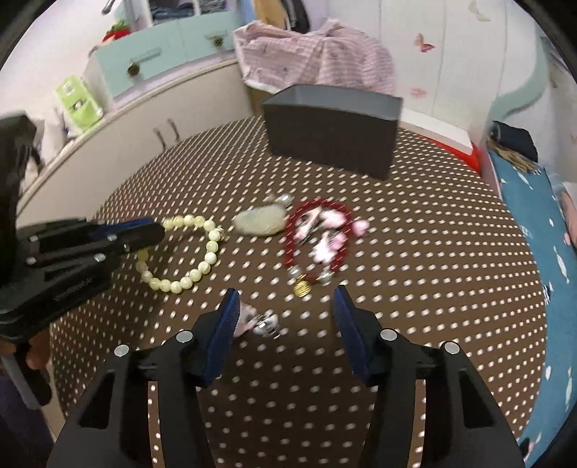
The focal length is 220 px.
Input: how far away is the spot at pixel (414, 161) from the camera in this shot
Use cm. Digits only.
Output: 22.7
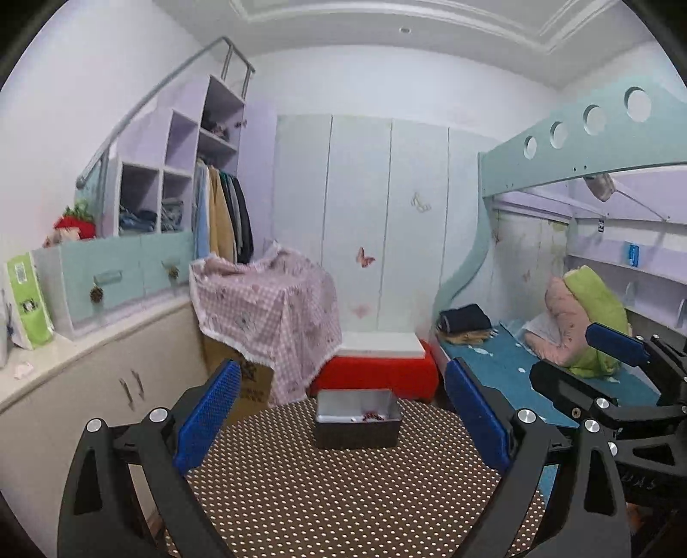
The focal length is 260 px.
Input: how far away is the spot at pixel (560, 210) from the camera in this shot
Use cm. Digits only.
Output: 148.6
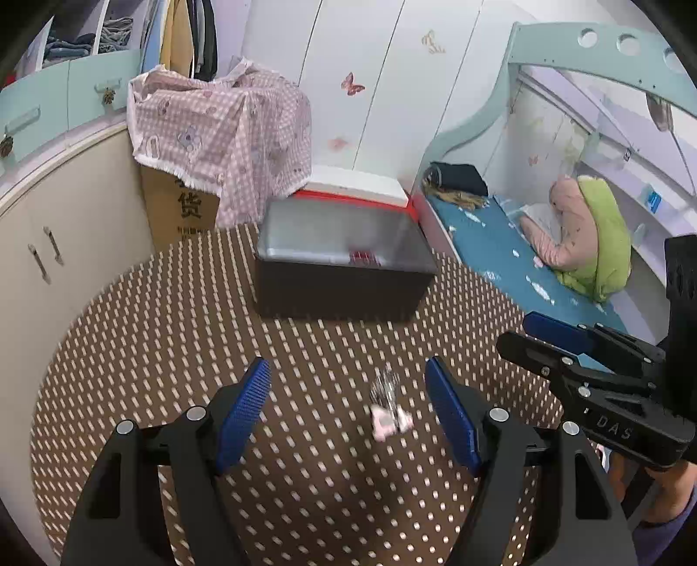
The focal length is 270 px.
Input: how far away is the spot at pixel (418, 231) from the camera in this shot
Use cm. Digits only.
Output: 24.8
